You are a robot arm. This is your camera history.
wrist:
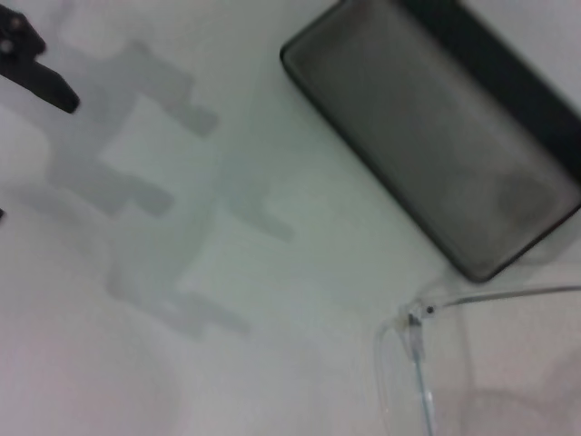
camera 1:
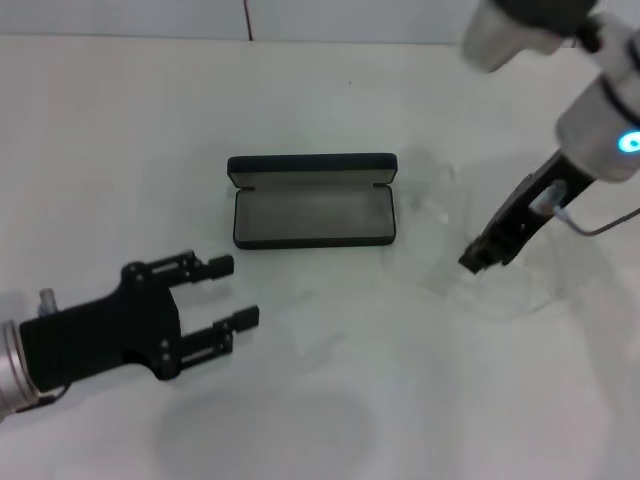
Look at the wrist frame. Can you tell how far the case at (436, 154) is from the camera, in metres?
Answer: It's about 0.296 m away.
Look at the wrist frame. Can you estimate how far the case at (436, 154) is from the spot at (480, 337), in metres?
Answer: About 0.097 m apart.
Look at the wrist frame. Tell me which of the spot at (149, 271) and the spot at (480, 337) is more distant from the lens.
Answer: It would be the spot at (149, 271).
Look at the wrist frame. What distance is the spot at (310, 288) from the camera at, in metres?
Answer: The camera is 0.292 m from the spot at (310, 288).
